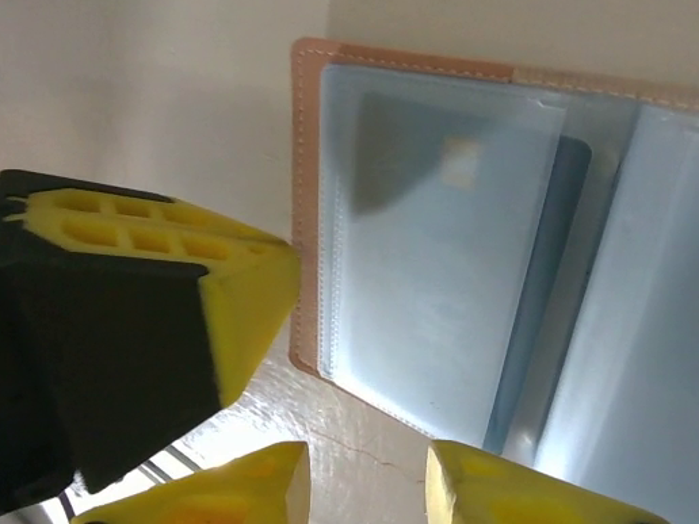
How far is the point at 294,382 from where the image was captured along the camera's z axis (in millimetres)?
197

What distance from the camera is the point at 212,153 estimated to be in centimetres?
18.1

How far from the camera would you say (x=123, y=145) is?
21.2cm

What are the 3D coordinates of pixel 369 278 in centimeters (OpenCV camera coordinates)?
(0.5, 0.4, 14.2)

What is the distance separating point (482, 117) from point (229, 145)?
0.300 feet

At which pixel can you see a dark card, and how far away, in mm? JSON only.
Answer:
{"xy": [554, 251], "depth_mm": 109}

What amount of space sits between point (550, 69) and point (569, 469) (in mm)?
90

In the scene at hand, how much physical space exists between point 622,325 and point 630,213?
0.02m

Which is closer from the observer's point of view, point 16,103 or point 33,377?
point 33,377

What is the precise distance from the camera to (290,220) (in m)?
0.17

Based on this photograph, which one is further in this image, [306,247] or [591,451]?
[306,247]

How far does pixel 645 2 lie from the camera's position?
0.09 meters

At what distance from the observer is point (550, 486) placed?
0.07 metres

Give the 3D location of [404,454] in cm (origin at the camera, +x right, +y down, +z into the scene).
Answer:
(1.8, 6.4, 17.4)

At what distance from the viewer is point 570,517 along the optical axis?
66mm

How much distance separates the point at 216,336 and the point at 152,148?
114mm

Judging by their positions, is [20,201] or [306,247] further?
[306,247]

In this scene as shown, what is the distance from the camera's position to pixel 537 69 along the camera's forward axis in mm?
109
